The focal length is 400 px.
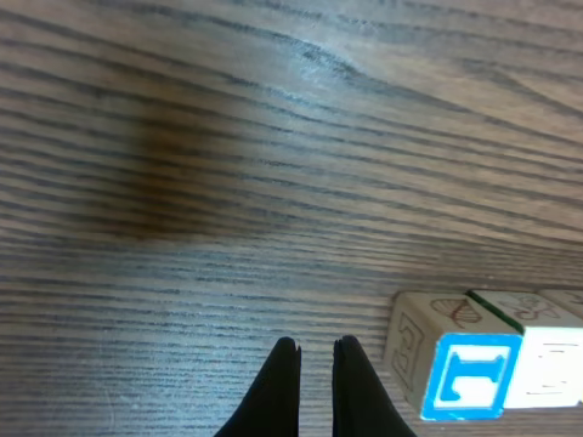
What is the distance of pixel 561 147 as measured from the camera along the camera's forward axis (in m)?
0.138

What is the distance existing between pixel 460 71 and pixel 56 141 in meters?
0.122

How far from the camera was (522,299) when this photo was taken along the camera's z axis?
14.3cm

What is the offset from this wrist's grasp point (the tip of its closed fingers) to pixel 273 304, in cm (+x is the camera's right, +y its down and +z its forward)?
(-1.0, -0.5, 3.8)

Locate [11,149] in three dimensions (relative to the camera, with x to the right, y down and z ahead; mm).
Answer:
(-75, -18, 108)

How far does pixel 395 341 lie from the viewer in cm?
13.8

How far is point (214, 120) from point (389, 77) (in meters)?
0.055

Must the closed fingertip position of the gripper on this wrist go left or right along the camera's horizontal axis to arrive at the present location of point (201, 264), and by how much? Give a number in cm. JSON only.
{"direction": "left", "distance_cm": 3.2}

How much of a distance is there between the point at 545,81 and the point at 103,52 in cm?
13.9

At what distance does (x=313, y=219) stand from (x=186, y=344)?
0.059 metres

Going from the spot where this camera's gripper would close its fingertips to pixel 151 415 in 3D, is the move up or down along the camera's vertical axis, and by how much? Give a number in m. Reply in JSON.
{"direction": "down", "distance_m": 0.033}

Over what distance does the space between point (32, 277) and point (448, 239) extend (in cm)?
13.4

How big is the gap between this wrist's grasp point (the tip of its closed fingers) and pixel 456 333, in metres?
0.048

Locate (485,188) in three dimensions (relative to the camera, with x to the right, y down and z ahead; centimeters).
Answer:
(6.9, -1.1, 13.6)

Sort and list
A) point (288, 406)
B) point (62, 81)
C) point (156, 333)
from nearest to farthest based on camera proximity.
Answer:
point (288, 406) < point (62, 81) < point (156, 333)

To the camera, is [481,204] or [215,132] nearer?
[215,132]

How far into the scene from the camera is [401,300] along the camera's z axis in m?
0.138

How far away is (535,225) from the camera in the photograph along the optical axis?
14.4cm

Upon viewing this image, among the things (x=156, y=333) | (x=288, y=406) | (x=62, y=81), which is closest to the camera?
(x=288, y=406)

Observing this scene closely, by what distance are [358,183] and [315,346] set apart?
0.060 m

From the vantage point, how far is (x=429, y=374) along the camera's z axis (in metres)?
0.116

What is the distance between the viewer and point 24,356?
123mm

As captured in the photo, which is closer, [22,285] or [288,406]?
[288,406]

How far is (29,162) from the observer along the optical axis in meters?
0.110

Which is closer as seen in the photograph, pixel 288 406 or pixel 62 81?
pixel 288 406

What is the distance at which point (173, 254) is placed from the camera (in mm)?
123

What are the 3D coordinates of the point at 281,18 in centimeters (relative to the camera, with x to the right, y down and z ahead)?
(-0.3, -5.7, 11.2)
